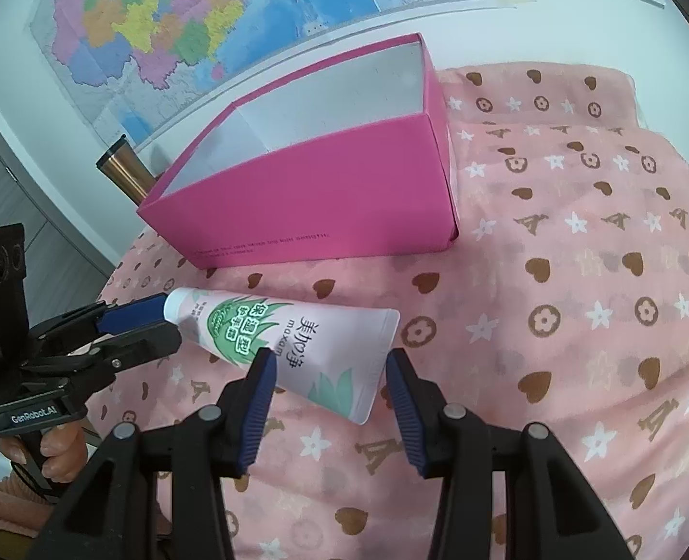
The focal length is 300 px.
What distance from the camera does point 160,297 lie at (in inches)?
6.82

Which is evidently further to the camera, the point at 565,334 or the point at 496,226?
the point at 496,226

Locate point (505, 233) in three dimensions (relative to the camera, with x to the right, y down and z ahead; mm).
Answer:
(114, -32, 185)

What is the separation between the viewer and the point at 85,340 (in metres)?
0.145

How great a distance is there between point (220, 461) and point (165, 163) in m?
0.729

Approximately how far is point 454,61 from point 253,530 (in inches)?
19.36

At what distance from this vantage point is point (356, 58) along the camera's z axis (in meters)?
0.286

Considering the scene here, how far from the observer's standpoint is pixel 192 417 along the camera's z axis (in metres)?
0.070

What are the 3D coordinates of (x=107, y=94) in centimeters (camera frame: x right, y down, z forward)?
(-53.8, -43.4, 41.2)

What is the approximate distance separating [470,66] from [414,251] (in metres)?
0.264

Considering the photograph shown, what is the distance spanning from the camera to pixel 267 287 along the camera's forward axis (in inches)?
9.97

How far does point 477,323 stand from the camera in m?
0.160

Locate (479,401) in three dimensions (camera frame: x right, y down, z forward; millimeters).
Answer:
(70, 62, 133)

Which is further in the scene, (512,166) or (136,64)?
(136,64)

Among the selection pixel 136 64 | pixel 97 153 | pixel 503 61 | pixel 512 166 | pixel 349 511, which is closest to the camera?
pixel 349 511

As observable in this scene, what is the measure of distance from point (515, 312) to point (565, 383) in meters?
0.053

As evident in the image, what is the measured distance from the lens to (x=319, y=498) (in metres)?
0.129

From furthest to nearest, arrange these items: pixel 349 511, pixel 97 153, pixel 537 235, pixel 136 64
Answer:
pixel 97 153 > pixel 136 64 > pixel 537 235 > pixel 349 511

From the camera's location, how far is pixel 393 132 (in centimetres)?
13.5

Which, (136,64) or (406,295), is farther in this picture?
(136,64)

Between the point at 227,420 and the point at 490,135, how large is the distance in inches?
13.16

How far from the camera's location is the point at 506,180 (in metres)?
0.214

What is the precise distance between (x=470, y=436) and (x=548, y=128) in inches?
12.90
